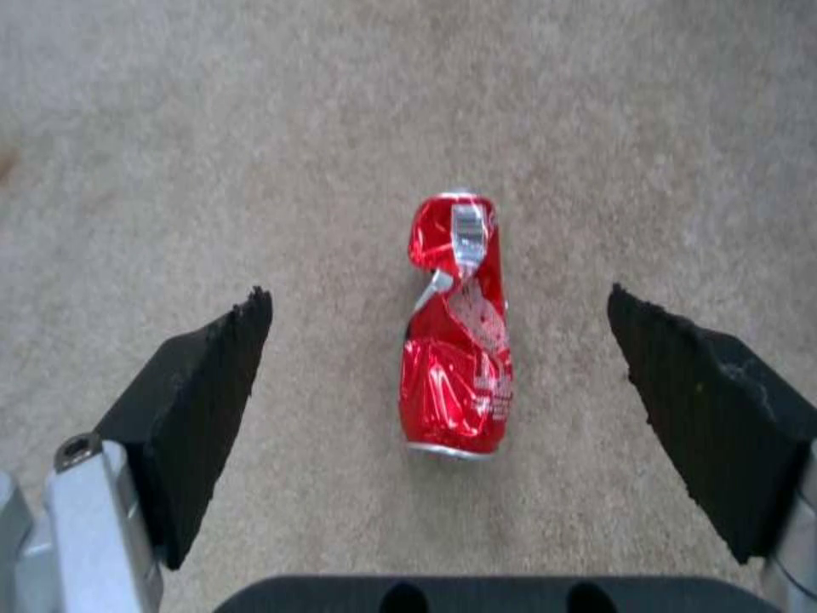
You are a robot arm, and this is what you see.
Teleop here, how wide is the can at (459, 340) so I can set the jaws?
5.7 centimetres
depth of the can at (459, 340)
22.0 centimetres
